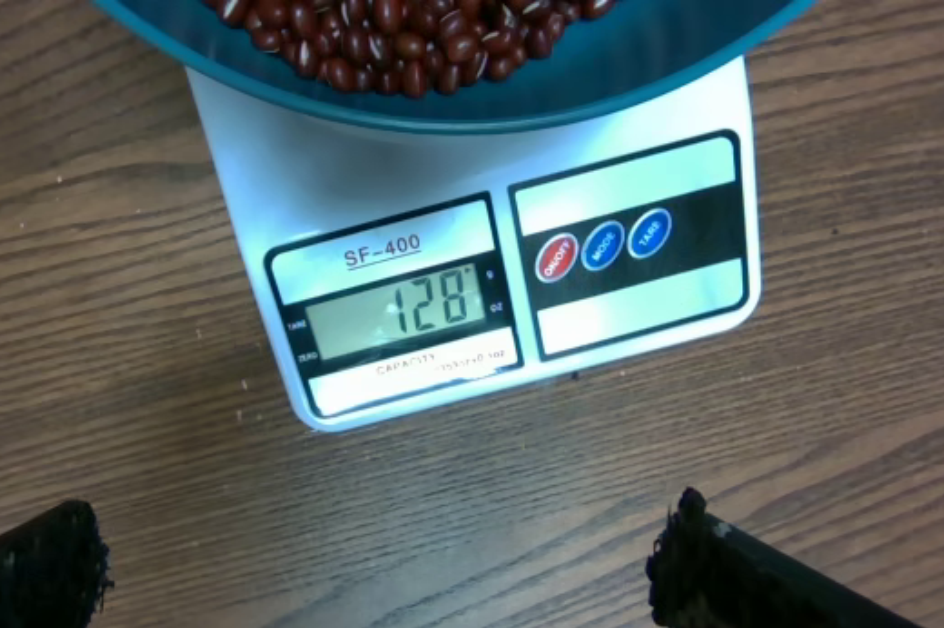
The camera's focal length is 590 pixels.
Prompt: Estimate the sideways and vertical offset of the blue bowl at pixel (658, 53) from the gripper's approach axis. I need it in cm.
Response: right by 4.7 cm / up by 7.0 cm

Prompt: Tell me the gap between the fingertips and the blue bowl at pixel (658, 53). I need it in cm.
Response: approx. 9.4 cm

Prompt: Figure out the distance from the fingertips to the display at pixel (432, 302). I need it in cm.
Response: approx. 9.5 cm

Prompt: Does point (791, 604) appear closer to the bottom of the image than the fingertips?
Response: yes

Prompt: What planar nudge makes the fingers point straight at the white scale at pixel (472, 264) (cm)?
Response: right by 2.5 cm / up by 1.2 cm

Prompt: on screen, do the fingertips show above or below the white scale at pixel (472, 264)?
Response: below

